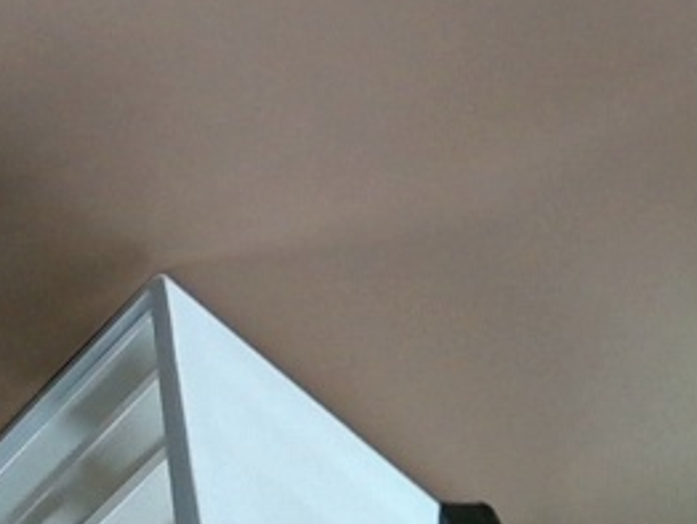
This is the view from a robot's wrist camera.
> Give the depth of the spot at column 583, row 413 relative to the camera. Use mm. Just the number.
670
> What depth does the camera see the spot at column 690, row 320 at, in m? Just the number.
0.658
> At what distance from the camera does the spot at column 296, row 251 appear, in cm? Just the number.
58.0
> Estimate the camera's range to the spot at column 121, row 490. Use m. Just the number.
0.454
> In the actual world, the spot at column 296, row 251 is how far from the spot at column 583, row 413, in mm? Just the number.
216
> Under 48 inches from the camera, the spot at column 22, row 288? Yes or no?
Yes
